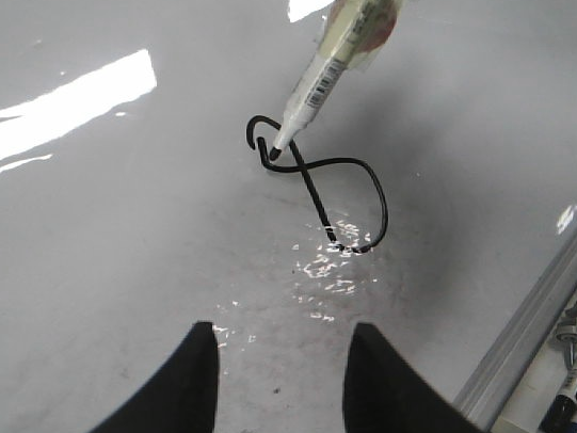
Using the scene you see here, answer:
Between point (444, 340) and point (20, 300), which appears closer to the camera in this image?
point (20, 300)

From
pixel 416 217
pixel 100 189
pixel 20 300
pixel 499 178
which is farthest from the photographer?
pixel 499 178

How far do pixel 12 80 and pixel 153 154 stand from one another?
6.5 centimetres

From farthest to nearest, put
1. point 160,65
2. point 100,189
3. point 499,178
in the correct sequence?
point 499,178, point 160,65, point 100,189

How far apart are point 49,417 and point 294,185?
0.488 feet

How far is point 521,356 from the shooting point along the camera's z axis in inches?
11.25

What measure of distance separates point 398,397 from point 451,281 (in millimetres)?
216

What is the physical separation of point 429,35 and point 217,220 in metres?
0.227

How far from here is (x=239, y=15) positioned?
0.974 ft

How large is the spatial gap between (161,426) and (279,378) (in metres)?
0.152

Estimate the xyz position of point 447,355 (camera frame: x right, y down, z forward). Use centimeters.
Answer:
(8.1, 7.1, 27.1)

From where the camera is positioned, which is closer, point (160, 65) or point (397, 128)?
point (160, 65)

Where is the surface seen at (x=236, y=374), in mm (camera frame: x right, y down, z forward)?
(-22, 65, 218)

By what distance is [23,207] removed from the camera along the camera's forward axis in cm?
20.7

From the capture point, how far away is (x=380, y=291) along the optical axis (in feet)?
0.878

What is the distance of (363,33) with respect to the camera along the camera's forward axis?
21.7cm

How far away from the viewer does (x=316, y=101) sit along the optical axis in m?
0.228

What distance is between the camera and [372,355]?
104mm

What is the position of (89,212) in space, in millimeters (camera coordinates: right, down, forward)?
(-82, -2, 217)

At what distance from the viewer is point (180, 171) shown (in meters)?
0.243

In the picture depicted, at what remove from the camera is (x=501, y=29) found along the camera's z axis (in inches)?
16.58

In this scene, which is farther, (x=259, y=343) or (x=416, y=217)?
(x=416, y=217)

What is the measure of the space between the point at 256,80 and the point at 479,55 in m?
0.197
